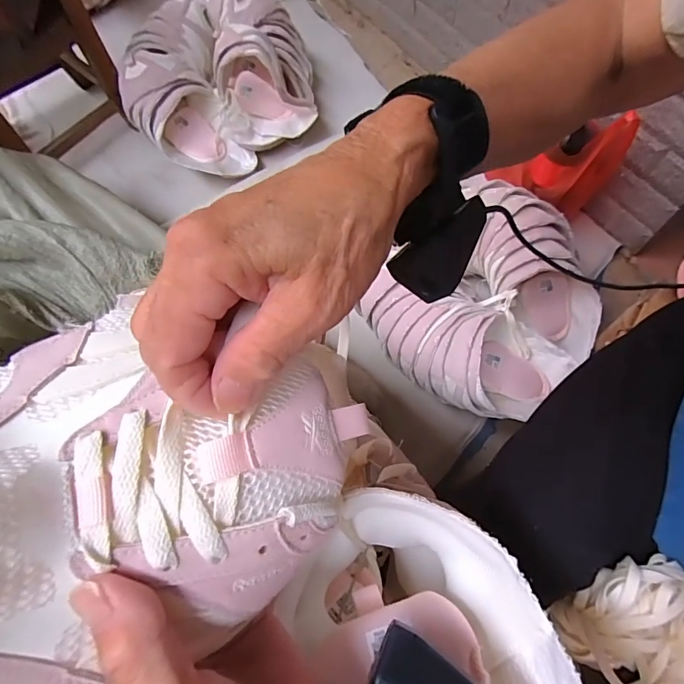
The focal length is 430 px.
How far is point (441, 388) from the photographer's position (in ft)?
2.001

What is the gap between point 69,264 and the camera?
649mm

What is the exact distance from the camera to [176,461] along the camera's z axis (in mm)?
170

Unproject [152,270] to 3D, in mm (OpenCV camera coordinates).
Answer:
(-270, -105, 657)

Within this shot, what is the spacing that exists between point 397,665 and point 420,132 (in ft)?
0.738

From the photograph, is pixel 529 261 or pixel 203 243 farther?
pixel 529 261

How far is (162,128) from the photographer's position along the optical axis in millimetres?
847

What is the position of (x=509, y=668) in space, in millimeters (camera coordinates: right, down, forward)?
(90, 172, 222)

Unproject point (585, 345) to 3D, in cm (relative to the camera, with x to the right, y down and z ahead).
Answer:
(41.4, 0.5, 68.2)

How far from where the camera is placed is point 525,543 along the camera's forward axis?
1.009ft

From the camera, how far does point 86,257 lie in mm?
647

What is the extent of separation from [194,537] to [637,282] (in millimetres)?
871

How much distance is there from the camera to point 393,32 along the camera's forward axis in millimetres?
1037

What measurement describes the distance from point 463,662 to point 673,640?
21.9 cm

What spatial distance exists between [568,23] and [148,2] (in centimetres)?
147.4

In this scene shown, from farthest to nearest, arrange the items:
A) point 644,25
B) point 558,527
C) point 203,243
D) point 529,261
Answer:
point 529,261 > point 558,527 > point 644,25 > point 203,243

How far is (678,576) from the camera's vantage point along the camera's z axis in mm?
294

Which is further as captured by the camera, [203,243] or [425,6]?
[425,6]

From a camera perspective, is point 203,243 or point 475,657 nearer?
point 203,243

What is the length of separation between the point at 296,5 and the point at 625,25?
1.213 m

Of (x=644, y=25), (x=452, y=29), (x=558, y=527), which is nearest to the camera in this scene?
(x=644, y=25)

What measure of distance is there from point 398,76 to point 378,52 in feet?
0.336

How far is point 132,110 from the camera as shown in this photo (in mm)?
862
